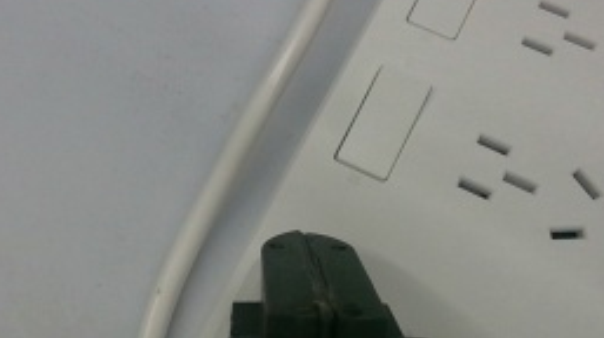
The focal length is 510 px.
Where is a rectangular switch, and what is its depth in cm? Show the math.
Position in the image: (384, 120)
Edge pixels: (361, 109), (407, 133)
Size in pixels = √((407 − 361)² + (133 − 109)²) = 52 px
True size ≈ 1.3 cm
Distance = focal length × true size / size in pixels = 510 × 1.3 / 52 = 12.8 cm
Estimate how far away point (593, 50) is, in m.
0.13
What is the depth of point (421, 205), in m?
0.12
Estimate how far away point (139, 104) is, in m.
0.16
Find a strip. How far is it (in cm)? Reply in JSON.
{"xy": [511, 165], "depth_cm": 12.1}
